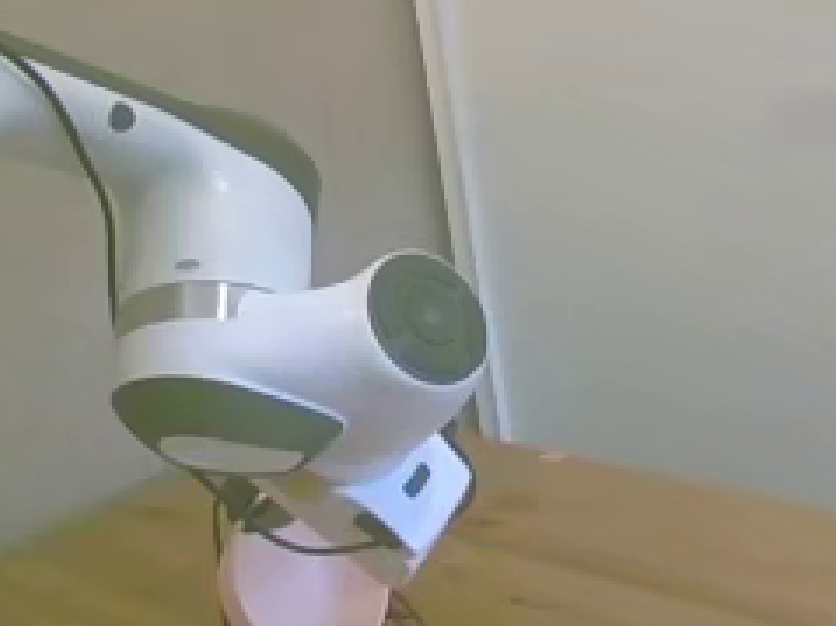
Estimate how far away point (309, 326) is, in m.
0.644
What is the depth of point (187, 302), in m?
0.646
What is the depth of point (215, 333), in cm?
63.9
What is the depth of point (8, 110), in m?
0.584
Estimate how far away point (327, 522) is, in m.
0.833
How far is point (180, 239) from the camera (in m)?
0.663
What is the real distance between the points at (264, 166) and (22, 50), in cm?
13.4
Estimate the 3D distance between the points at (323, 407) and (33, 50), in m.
0.210
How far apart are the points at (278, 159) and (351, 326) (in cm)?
11.0
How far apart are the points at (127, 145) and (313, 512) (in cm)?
28.3
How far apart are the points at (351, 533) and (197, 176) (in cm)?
26.1
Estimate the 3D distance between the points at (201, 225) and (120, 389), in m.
0.087
